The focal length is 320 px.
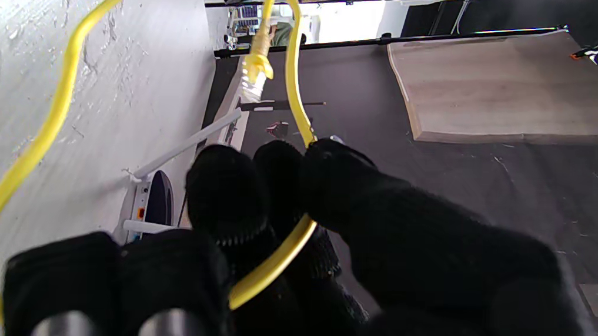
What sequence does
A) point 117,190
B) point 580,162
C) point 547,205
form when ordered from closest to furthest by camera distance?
point 117,190 < point 547,205 < point 580,162

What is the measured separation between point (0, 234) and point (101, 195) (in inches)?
5.53

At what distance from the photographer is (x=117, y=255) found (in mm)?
63

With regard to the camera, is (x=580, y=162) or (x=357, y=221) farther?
(x=580, y=162)

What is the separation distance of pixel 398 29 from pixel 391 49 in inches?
155.16

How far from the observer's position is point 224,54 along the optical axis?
108.3cm

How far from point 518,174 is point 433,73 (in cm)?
40.3

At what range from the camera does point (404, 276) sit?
0.062 m

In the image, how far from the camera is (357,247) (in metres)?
0.072

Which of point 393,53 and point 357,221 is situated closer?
point 357,221

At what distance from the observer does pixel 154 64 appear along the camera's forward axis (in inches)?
20.58

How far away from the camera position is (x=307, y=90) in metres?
0.982

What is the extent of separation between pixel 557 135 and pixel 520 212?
0.276m

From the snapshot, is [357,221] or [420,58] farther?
[420,58]

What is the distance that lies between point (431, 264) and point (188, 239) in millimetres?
46

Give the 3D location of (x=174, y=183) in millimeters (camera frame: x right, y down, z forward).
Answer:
(-248, 31, 621)

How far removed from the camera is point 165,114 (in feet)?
1.874

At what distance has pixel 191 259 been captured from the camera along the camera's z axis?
0.198ft

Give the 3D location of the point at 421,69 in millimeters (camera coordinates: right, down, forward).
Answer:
(377, -308, 1030)

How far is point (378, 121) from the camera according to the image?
886 millimetres

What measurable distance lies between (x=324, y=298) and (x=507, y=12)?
15.899 feet

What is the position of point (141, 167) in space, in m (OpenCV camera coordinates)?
(-0.244, 0.000, 0.475)

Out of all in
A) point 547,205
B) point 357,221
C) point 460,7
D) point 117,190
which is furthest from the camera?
point 460,7
